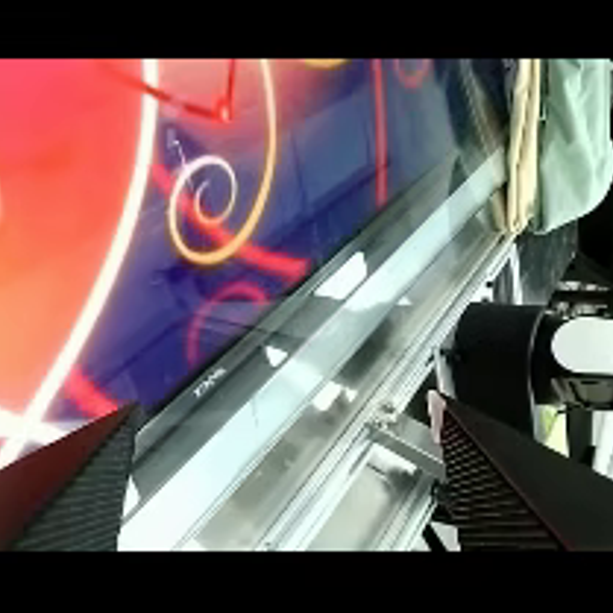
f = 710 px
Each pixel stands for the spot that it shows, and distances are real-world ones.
Query: How much distance lies between point 335,432 and point 133,121, point to point?
Result: Just about 11.1 inches.
Query: Depth of point 420,494 from the viewer?
Result: Maybe 25.6 inches.
Query: How far is point 159,417 from where the picture was taken?
Result: That's 15.2 inches.
Query: Relative to point 133,121, how far back does point 596,118 sit?
Result: Point 596,118 is 17.6 inches farther back.
Query: What's the range from the camera to point 365,517?
Result: Estimated at 23.1 inches.
Query: I want to know how far point 335,432 is from the camera.
Result: Roughly 20.8 inches from the viewpoint.
